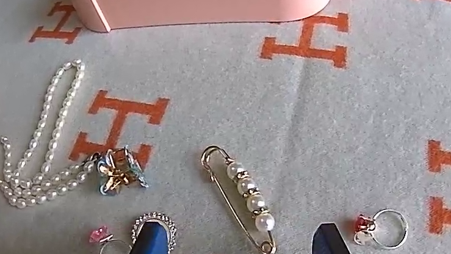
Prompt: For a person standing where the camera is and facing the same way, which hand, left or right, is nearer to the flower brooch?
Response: Left

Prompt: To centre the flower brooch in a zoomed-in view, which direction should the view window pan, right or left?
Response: Left

